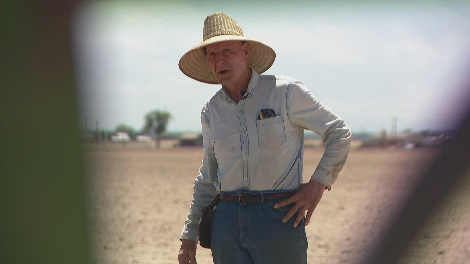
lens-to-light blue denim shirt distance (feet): 9
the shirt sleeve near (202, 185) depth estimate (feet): 11
